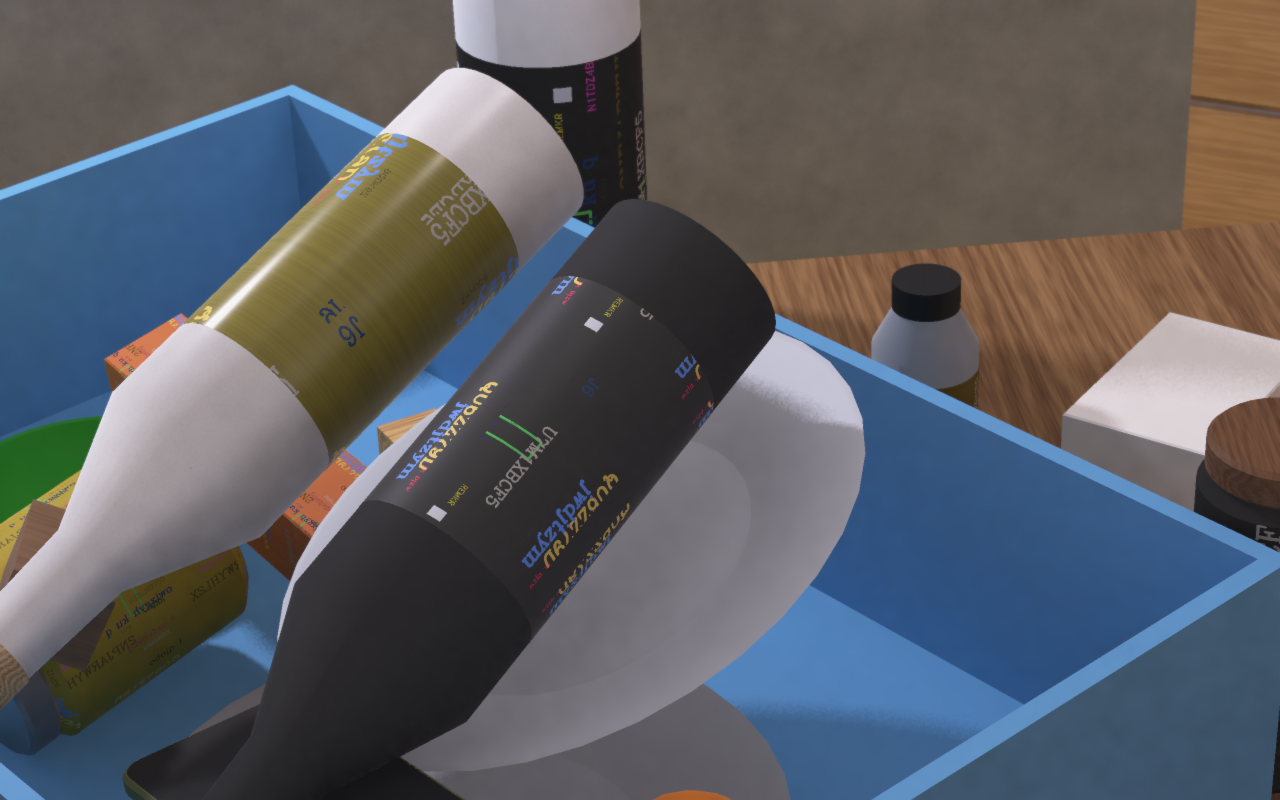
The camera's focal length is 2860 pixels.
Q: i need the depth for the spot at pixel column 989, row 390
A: about 136 centimeters
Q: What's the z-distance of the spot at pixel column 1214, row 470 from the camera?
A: about 104 centimeters
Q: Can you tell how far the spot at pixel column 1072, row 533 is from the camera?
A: about 108 centimeters
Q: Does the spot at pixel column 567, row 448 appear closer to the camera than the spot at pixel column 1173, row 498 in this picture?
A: yes
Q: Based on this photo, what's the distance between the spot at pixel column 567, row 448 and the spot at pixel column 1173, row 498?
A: about 35 centimeters
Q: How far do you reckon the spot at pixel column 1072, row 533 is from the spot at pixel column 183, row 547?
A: about 33 centimeters
